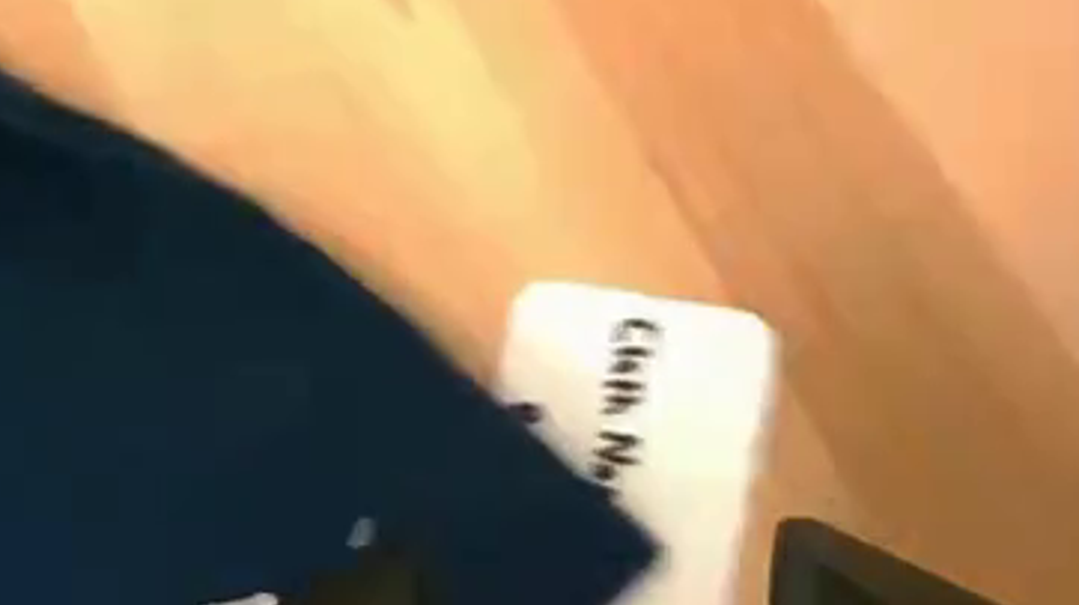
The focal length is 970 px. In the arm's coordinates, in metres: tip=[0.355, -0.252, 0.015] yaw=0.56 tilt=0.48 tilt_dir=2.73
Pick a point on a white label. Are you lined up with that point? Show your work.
White label: pixel (651, 478)
Spot straight below the gripper: (629, 548)
Offset right in the image ~ 0.003 m
Offset up in the image ~ 0.009 m
Image right, in the arm's axes = (cos(yaw), sin(yaw)) = (cos(0.56), sin(0.56)) = (0.847, 0.531)
Image up, in the arm's axes = (-sin(yaw), cos(yaw)) = (-0.531, 0.847)
Move = offset right * image right + offset up * image up = 0.003 * (0.847, 0.531) + 0.009 * (-0.531, 0.847) = (-0.002, 0.009) m
Goal = tip + move = (0.355, -0.252) + (-0.002, 0.009) = (0.353, -0.243) m
Distance to move = sqrt((-0.002)**2 + 0.009**2) = 0.009 m
Lined up (within 0.02 m)? 0.009 < 0.02, so yes
